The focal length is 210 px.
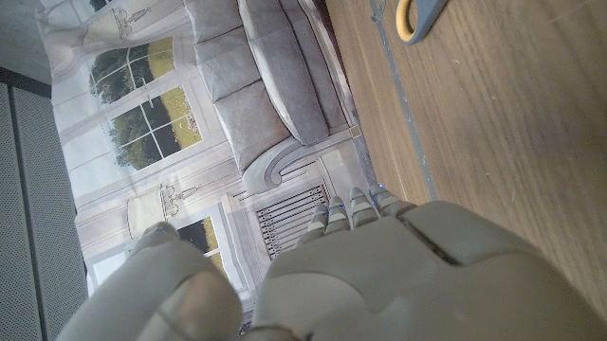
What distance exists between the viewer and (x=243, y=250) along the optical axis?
545 mm

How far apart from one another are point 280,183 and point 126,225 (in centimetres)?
45.3

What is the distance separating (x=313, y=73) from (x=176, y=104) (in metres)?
0.388

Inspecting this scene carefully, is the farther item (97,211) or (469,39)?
(97,211)

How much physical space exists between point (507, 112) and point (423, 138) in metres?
0.114

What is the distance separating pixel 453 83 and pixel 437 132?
0.168ft

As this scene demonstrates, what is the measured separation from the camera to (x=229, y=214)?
562 millimetres

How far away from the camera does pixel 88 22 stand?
70.4 centimetres

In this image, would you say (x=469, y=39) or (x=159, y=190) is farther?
(x=159, y=190)

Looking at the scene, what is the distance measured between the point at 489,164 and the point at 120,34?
984 mm

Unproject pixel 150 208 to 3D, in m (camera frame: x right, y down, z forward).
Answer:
(-0.421, 0.084, 0.597)

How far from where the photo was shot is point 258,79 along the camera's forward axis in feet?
1.873

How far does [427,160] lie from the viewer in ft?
0.813

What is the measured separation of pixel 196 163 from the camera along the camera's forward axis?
59.6cm

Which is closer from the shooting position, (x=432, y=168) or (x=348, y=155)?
(x=432, y=168)

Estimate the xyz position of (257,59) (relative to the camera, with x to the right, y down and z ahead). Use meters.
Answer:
(-0.113, -0.292, 0.571)

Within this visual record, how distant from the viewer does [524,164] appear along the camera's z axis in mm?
128

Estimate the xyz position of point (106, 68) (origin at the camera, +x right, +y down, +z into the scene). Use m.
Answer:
(-0.567, -0.292, 0.622)

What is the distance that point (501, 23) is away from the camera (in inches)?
4.72

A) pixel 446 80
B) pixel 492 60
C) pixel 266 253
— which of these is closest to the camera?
pixel 492 60

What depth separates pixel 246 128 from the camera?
0.581 metres

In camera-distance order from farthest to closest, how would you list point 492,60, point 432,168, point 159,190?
point 159,190
point 432,168
point 492,60

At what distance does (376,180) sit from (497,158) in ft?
1.282
